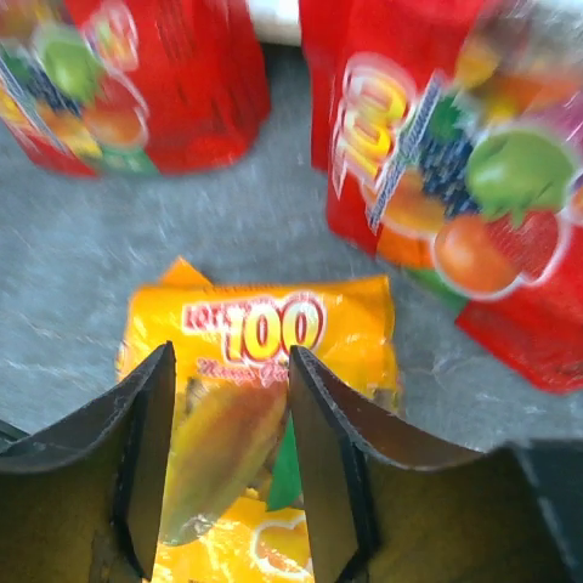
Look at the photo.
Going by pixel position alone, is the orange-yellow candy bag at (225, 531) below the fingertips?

Yes.

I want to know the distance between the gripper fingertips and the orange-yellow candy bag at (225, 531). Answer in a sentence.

That's about 3.3 inches.

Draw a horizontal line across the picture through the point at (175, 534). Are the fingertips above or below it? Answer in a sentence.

The fingertips appear above the point at (175, 534) in the picture.

